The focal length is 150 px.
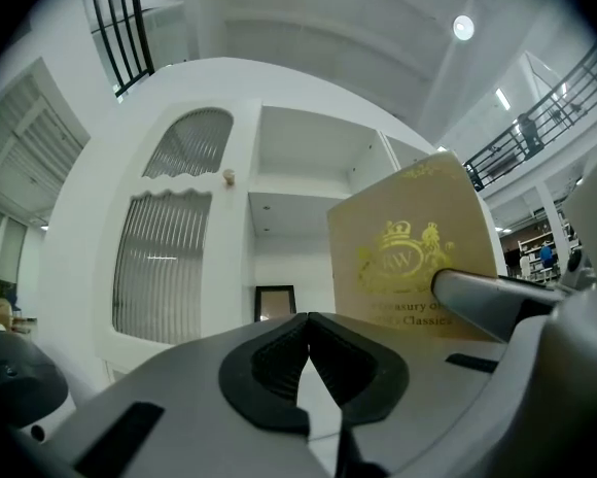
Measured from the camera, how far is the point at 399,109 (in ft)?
10.315

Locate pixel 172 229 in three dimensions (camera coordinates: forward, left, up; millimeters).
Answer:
(221, 211, 17)

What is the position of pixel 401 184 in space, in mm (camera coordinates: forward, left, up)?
(115, -89, 47)

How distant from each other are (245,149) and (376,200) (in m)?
0.282

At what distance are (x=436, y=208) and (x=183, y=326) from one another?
327mm

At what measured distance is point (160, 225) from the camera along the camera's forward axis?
218 millimetres

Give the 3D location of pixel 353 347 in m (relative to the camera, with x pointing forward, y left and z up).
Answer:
(0.064, -0.026, -0.053)

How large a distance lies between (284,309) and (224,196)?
323 millimetres

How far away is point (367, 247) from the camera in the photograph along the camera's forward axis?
0.432ft

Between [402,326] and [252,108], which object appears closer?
[402,326]

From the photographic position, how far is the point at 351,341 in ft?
0.220

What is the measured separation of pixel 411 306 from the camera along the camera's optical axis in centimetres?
9.9

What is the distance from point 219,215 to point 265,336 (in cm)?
21.5

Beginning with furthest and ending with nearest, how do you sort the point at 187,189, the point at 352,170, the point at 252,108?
the point at 352,170 > the point at 252,108 > the point at 187,189

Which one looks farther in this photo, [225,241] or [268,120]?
[268,120]

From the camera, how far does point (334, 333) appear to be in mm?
78

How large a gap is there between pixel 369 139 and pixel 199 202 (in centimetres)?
57.6

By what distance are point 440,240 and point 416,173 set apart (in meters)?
0.059

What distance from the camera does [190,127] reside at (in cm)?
29.6

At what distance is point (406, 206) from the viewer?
112mm

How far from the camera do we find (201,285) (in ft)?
0.657

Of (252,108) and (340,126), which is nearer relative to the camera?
(252,108)

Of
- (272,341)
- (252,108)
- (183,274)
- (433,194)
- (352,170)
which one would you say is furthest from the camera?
(352,170)
